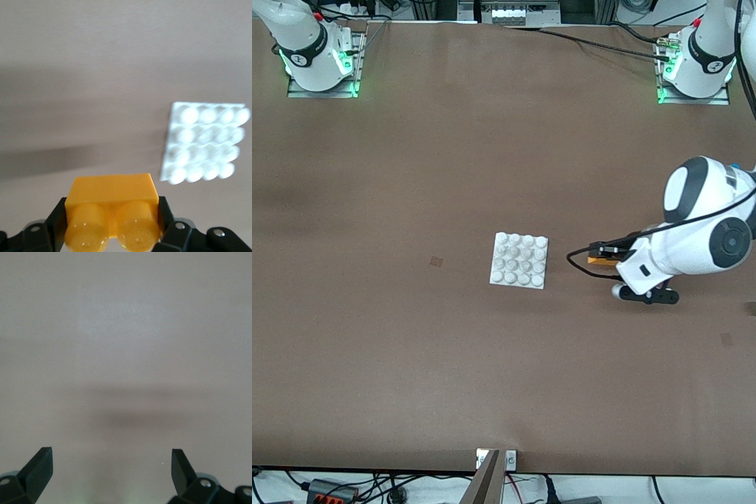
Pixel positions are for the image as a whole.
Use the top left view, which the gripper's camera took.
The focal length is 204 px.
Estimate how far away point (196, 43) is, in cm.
27.2
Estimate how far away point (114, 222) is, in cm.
13.6
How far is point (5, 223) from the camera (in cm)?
27.3
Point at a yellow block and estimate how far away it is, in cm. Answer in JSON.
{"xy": [112, 197], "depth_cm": 13.8}
